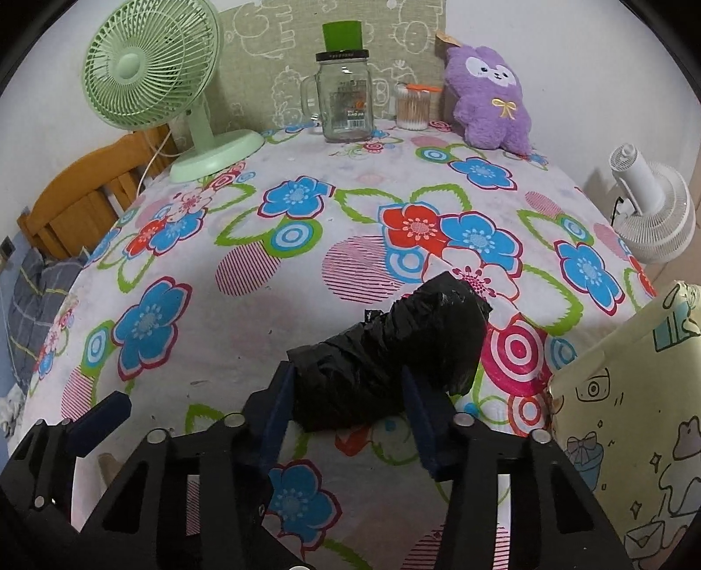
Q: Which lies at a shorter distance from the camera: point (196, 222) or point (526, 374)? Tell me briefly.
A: Between point (526, 374) and point (196, 222), the nearer to the camera turns out to be point (526, 374).
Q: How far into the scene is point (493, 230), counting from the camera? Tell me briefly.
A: Seen from the camera, point (493, 230) lies at a depth of 7.9 inches.
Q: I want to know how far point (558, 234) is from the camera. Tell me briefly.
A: The distance between the lens and point (558, 234) is 7.7 inches.
